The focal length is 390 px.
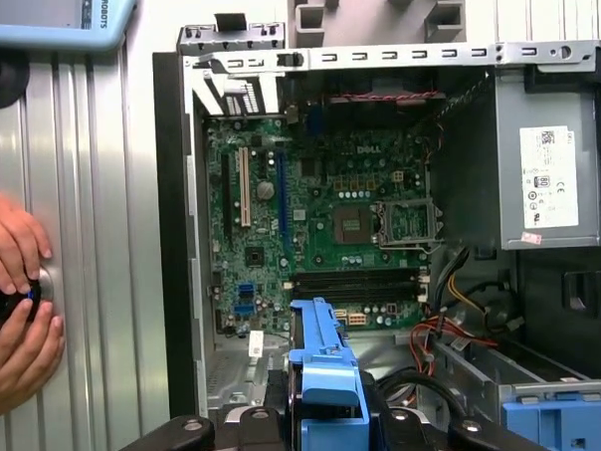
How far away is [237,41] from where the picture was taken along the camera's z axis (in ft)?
1.067

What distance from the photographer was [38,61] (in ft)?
1.497

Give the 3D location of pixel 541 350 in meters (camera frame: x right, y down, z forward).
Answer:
(0.256, 0.133, 0.413)

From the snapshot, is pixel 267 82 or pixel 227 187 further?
pixel 227 187

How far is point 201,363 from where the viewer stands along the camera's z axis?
289 mm

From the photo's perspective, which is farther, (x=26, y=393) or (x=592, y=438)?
(x=26, y=393)

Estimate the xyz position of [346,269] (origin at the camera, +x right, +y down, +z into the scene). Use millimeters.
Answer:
(52, 49, 443)

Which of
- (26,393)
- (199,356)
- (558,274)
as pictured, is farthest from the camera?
(26,393)

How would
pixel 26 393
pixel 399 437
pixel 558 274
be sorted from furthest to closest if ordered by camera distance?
pixel 26 393
pixel 558 274
pixel 399 437

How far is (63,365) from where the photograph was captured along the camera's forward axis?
0.454m

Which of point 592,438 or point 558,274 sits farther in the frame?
point 558,274

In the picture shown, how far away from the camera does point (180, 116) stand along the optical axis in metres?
0.286

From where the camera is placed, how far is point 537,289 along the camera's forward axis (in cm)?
41.8

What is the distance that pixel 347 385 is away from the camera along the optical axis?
116 millimetres

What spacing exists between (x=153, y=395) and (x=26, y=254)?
213 millimetres

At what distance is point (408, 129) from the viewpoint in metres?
0.445

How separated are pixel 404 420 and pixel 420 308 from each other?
357 millimetres

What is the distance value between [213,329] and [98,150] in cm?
24.8

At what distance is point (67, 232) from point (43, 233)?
0.024 meters

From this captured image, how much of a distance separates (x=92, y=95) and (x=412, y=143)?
0.375 meters

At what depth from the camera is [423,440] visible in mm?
97

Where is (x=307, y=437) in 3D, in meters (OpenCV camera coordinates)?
(0.002, 0.062, 0.113)

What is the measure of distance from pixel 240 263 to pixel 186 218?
16.1 centimetres
